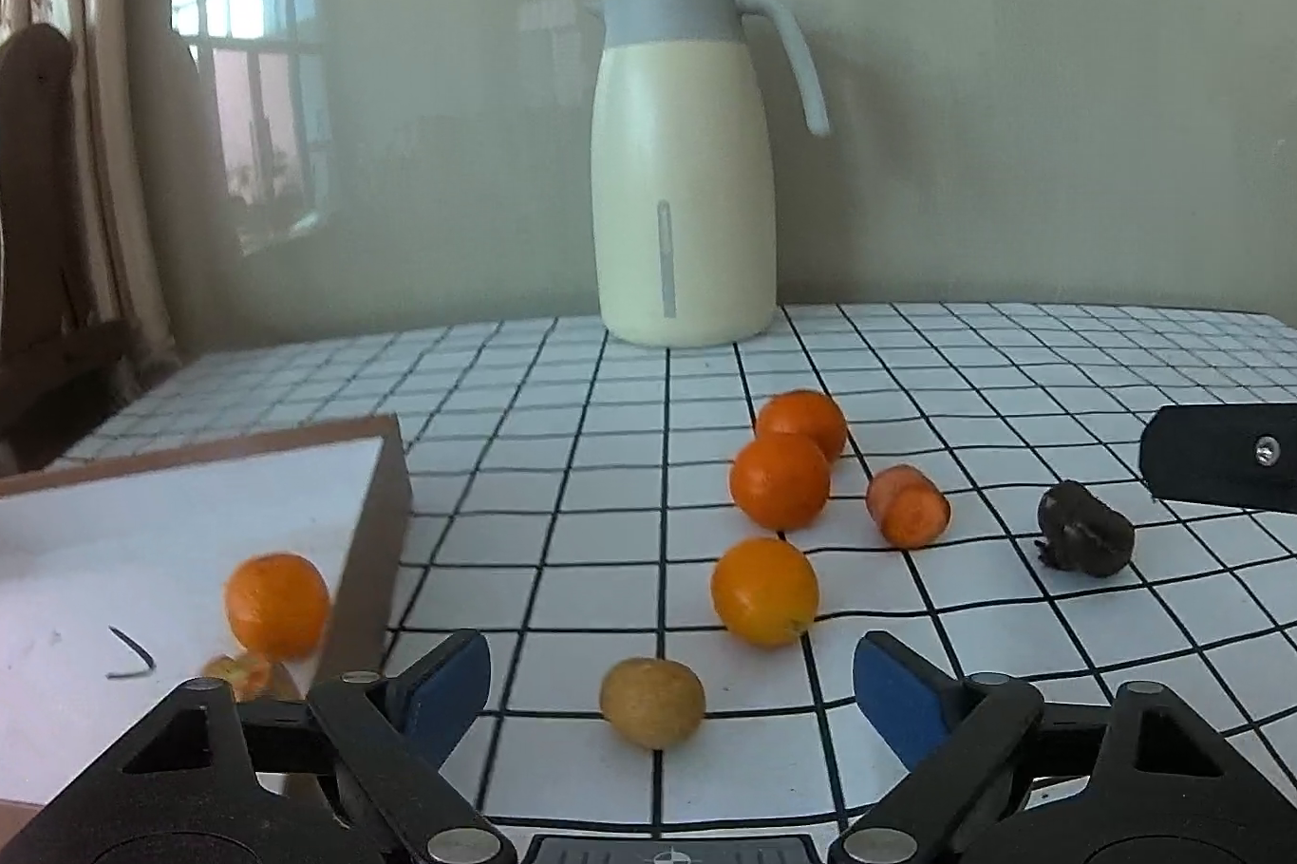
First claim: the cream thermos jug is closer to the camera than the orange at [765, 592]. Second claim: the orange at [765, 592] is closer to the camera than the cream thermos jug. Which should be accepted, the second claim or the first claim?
The second claim.

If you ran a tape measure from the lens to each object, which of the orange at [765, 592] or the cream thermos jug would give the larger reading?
The cream thermos jug.

